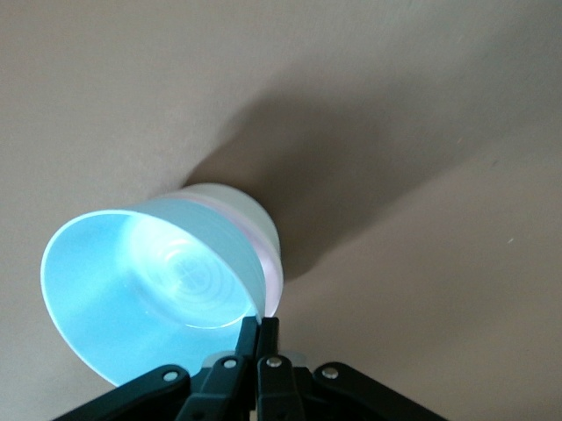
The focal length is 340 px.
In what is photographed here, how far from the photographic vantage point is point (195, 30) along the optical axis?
0.215 meters

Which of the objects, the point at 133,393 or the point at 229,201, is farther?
the point at 229,201

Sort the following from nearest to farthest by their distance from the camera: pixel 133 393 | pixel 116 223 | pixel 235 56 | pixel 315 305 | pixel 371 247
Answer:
pixel 133 393 < pixel 116 223 < pixel 235 56 < pixel 371 247 < pixel 315 305

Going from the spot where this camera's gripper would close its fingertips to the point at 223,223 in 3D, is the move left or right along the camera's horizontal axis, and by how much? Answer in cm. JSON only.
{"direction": "left", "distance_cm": 2.0}

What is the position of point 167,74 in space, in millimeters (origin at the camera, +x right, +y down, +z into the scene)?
(-79, -94, 231)

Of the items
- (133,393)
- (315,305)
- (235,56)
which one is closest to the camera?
(133,393)

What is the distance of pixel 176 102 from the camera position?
0.239 meters

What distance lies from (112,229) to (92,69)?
126mm

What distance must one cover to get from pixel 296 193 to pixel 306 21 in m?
0.112

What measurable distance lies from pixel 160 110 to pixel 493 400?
0.379 m

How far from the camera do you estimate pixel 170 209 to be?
0.520 ft

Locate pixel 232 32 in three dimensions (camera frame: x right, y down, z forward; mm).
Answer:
(-32, -112, 212)

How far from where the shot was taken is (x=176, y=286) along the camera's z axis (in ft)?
0.718

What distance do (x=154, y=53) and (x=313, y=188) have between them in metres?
0.142

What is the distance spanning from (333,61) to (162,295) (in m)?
0.184

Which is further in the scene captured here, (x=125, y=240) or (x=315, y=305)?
(x=315, y=305)

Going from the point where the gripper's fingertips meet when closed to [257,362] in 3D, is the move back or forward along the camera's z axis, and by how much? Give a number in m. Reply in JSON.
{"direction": "back", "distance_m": 0.040}

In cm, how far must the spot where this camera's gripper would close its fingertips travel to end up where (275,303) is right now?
6.8

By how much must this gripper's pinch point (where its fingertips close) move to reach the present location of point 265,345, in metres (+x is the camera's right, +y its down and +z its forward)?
(0.004, -0.008, -0.032)

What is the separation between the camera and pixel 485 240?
242mm

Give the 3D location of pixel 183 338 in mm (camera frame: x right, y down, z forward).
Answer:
(-63, 81, 215)

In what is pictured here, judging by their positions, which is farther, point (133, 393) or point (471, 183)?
point (471, 183)

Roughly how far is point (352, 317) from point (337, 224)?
0.094 metres

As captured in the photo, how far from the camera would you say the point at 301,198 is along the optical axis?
253mm

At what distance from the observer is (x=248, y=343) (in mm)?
134

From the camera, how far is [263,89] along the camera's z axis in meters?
0.224

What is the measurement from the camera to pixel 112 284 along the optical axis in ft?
0.661
